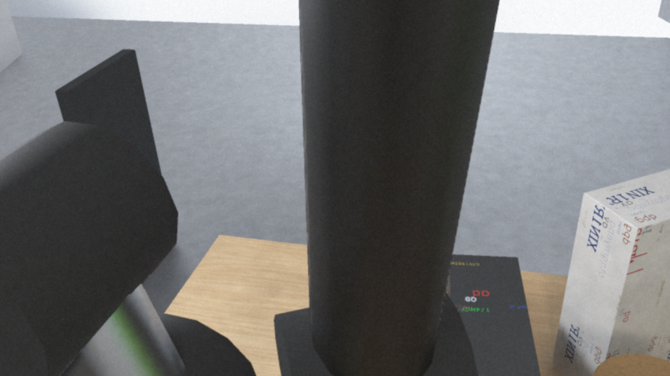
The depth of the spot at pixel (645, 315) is 55.0 cm.
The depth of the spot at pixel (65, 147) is 30.1 cm.
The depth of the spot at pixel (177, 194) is 281.8 cm.
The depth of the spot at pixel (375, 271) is 30.0 cm.
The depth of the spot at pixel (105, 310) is 29.0 cm.
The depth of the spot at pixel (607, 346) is 55.4 cm.
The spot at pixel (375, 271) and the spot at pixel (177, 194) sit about 262.1 cm from each other.
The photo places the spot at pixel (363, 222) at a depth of 28.0 cm.
